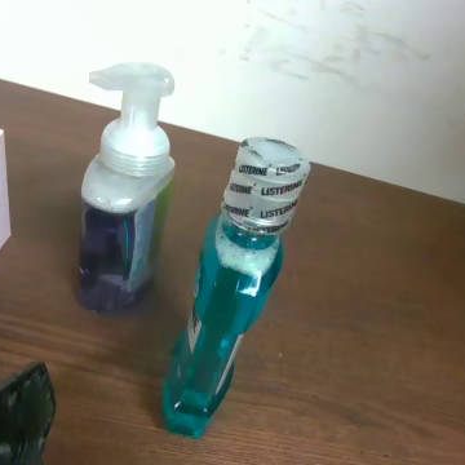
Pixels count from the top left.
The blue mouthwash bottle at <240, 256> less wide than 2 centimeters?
Nope
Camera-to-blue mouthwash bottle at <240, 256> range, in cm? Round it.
That's 19 centimeters.
